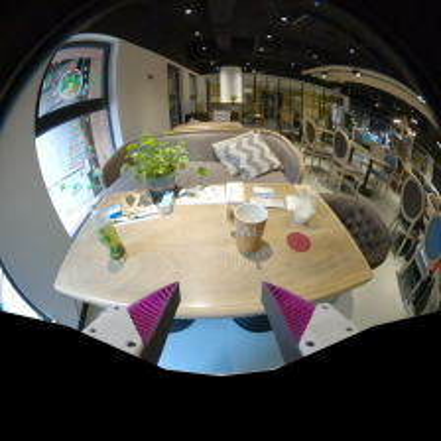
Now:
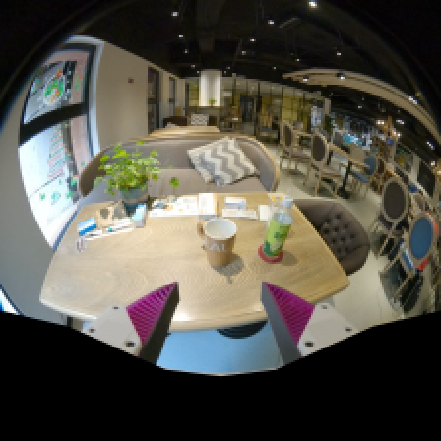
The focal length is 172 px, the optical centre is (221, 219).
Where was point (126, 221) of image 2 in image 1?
[153, 208]
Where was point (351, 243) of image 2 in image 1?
[373, 238]
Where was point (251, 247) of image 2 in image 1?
[279, 235]
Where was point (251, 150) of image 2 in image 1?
[275, 144]
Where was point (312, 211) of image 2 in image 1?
[336, 205]
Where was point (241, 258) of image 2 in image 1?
[269, 246]
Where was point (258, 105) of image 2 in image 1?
[279, 101]
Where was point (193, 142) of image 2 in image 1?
[218, 136]
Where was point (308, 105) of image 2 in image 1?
[328, 102]
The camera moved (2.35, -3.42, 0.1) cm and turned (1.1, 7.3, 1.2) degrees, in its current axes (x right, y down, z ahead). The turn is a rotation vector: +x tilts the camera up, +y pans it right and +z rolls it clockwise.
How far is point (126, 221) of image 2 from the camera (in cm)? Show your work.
Match in image 1: (153, 208)
Lens distortion: too large to triangulate
Depth ≈ 64.9 cm
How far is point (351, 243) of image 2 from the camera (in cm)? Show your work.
Match in image 1: (373, 238)
Lens distortion: too large to triangulate
Depth ≈ 77.7 cm
